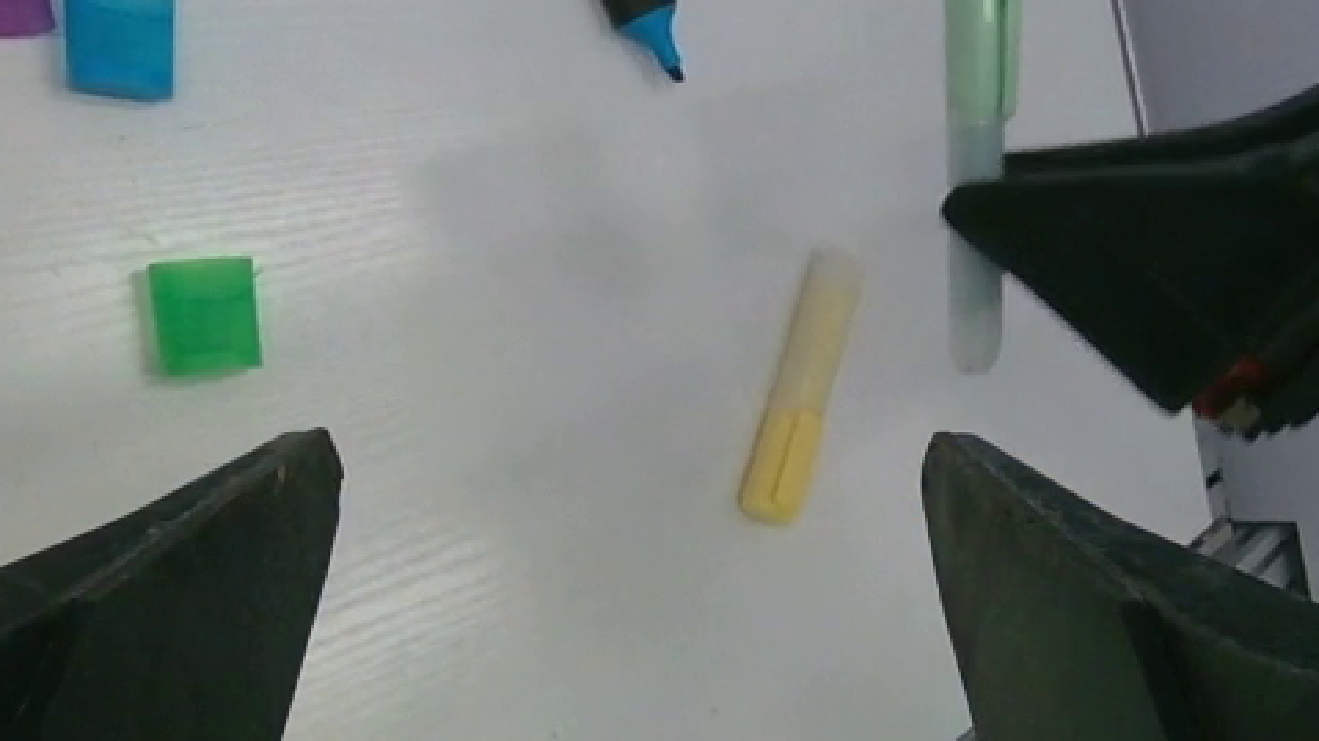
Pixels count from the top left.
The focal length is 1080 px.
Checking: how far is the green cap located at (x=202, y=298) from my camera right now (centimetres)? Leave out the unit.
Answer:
28.3
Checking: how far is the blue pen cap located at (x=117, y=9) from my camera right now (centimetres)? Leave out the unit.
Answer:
27.3
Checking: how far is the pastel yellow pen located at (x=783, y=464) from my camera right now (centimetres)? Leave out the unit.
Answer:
41.3
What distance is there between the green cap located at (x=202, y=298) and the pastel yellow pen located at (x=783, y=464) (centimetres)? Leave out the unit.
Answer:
21.9
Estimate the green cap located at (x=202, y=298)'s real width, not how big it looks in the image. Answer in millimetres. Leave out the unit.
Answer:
24
